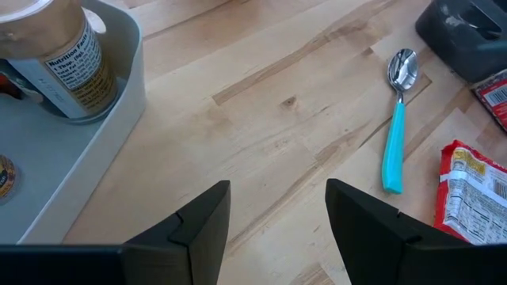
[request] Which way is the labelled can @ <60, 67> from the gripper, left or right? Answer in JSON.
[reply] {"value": "left"}
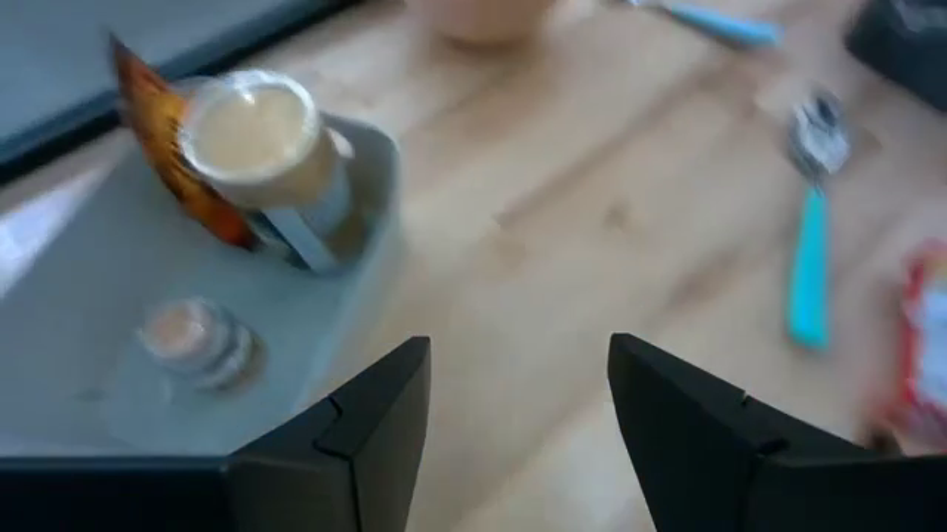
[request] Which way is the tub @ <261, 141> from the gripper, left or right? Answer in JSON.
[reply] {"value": "left"}
